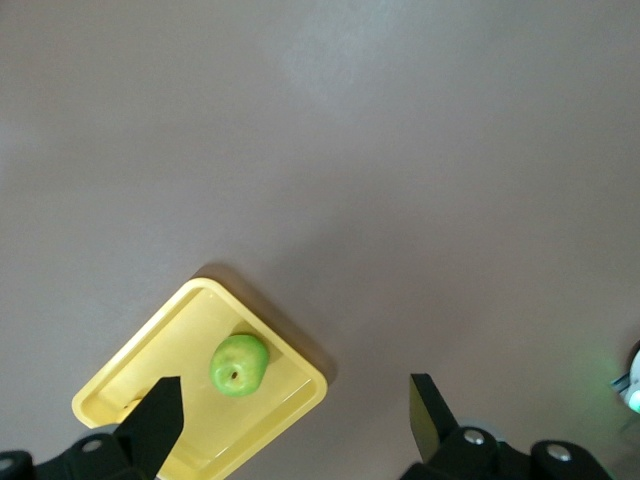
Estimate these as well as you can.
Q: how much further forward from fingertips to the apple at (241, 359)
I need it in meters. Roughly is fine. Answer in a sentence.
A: Ignoring sideways offset, the apple at (241, 359) is ahead of the fingertips along the approach axis by 0.34 m.
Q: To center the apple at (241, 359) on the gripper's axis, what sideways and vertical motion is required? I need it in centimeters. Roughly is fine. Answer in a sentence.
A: Aligning the claw with the apple at (241, 359) in the gripper's frame takes 9 cm to the left and 14 cm down.
